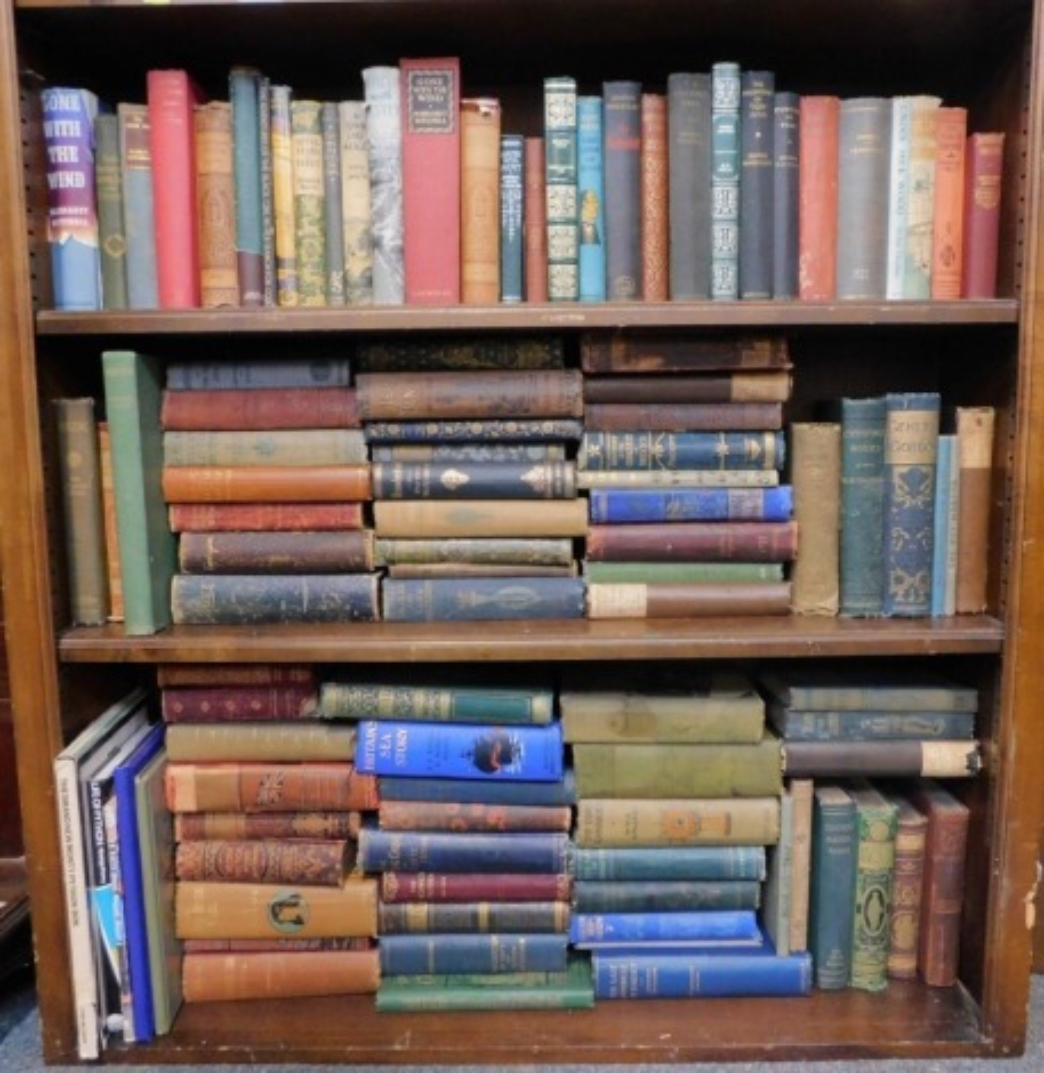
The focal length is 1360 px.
1. Tell me how long the blue book at pixel 135,884 is, end to end.
0.9ft end to end.
2. how big is the tall blue book at pixel 910,501 lengthwise
0.7ft end to end.
3. Which is bigger in real life, the decorative book cover at pixel 460,749 or the red book at pixel 432,181?
The red book is physically larger.
4. What is the true length of the brown leather book at pixel 469,393, not its size in pixels?
Somewhere around 0.7ft.
5. Please tell me the depth of the decorative book cover at pixel 460,749 as seen from the camera.
Somewhere near 4.1ft.
6. wondering how long the teal book at pixel 140,489 is
0.8ft or so.
